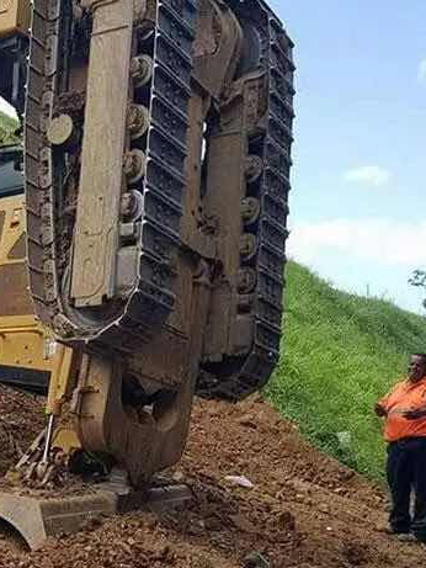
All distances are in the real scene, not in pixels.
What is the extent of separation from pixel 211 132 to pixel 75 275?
1.66 meters

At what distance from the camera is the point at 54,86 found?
518 centimetres

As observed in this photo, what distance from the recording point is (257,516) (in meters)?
6.13

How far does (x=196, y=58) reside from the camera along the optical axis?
219 inches

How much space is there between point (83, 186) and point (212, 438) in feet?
14.8

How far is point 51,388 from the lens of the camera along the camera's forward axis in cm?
506

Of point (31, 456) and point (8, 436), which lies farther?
point (8, 436)

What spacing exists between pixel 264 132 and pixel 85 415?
2.14 metres

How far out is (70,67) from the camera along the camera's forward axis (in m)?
5.27

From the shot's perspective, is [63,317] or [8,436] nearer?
[63,317]

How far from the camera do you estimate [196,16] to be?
17.1ft

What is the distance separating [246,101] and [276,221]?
0.74 meters

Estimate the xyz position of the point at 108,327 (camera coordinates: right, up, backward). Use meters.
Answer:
(-0.49, -0.20, -4.58)

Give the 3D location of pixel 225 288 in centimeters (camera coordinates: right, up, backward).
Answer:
(8, -3, -581)

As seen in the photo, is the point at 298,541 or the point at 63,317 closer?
the point at 63,317

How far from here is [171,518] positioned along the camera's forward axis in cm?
517

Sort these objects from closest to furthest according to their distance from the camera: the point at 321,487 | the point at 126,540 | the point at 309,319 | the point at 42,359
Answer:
the point at 126,540
the point at 42,359
the point at 321,487
the point at 309,319

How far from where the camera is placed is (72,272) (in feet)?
15.9

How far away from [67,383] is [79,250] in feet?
2.34

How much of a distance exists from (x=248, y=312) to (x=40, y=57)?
6.13 feet

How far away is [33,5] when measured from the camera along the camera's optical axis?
5.22 m

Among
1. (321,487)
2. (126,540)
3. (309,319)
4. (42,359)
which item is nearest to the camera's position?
(126,540)

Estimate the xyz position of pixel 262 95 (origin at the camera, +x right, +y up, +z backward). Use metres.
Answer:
(0.30, 1.14, -6.02)
